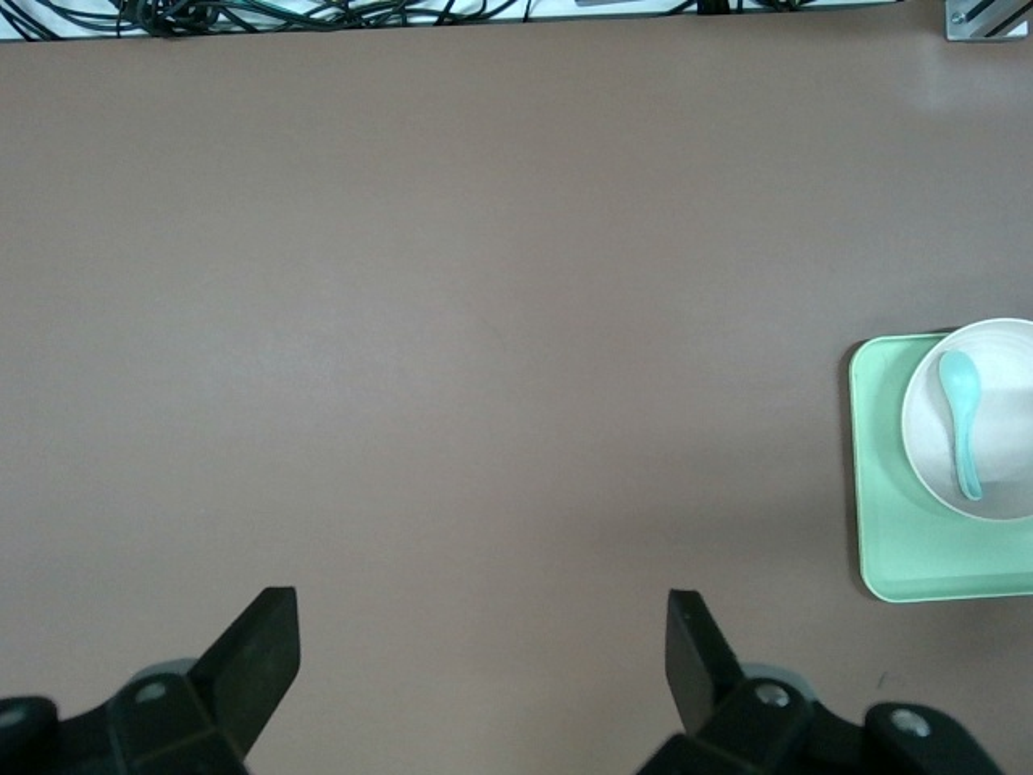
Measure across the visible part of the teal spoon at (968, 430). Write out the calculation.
Actual size ≈ 14.7 cm
Opposite edges: (955, 351), (980, 497)
Size in the image = √((980 − 955)² + (497 − 351)²) = 148 px
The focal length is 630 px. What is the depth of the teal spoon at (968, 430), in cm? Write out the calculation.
Depth = focal length × actual size ÷ size in the image = 630 × 14.7 ÷ 148 = 62.6 cm
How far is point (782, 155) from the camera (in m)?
0.621
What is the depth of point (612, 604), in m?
0.623
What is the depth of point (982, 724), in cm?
62.7
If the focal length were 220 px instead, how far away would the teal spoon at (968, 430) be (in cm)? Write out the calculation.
Depth = focal length × actual size ÷ size in the image = 220 × 14.7 ÷ 148 = 21.9 cm
